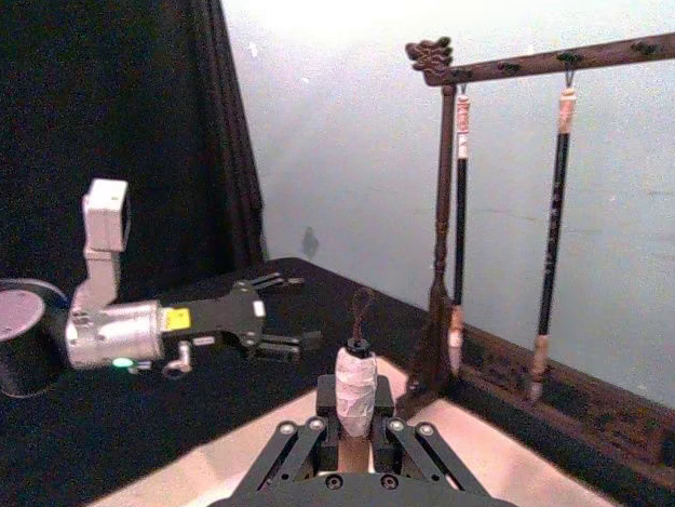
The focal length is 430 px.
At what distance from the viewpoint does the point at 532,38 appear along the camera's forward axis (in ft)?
1.481

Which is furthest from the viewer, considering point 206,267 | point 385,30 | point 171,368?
point 206,267

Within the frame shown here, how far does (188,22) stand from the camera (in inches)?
36.29

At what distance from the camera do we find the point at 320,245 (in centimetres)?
90.0

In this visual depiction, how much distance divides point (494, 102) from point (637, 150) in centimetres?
16.6

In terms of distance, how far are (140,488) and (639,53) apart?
1.694 ft

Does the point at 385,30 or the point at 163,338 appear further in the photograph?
the point at 385,30

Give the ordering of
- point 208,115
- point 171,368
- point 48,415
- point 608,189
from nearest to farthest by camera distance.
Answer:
point 171,368 → point 608,189 → point 48,415 → point 208,115

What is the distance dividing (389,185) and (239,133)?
1.554 feet

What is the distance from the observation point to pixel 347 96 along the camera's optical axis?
707mm

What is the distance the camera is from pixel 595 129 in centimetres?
42.7

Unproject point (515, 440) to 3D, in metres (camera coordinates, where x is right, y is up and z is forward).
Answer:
(0.174, -0.182, 0.414)

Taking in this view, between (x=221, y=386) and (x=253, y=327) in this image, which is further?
(x=221, y=386)

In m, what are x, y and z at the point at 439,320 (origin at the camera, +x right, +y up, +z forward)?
(0.103, -0.068, 0.435)

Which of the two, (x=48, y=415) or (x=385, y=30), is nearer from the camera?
(x=48, y=415)

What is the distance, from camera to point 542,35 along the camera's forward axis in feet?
1.453

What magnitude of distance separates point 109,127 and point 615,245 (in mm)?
906

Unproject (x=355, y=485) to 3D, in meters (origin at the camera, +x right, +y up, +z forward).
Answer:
(0.004, -0.054, 0.098)

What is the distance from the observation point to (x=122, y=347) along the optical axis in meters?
0.383

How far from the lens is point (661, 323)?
1.404ft

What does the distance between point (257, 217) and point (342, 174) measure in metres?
0.365

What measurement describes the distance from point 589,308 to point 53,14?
3.279 ft

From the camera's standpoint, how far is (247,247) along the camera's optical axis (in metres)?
1.077
